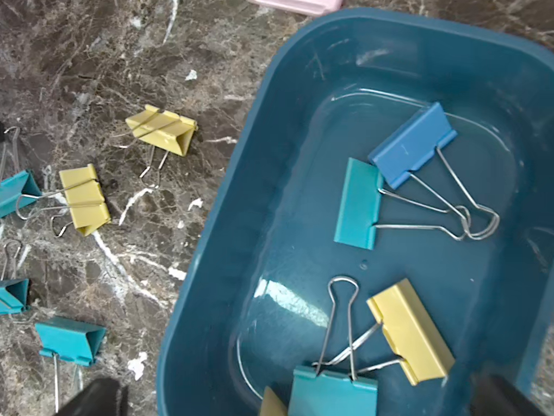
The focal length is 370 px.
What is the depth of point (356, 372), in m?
0.23
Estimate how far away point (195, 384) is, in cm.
21.7
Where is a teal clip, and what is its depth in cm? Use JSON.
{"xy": [334, 399], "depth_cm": 21.7}
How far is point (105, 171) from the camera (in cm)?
31.5
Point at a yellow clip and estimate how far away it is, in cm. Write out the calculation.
Pixel: (413, 336)
Opposite edges: (391, 346), (433, 323)
Span in the image = sqrt((433 - 391)^2 + (346 - 323)^2) = 48 px
True span: about 2.8 cm
Depth = focal length * true span / span in the image = 370 * 2.8 / 48 = 21.6 cm
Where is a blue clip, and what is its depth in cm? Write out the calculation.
Pixel: (69, 338)
Opposite edges: (37, 332), (98, 347)
Span in the image = sqrt((98 - 37)^2 + (347 - 332)^2) = 63 px
True span: about 5.1 cm
Depth = focal length * true span / span in the image = 370 * 5.1 / 63 = 30.0 cm
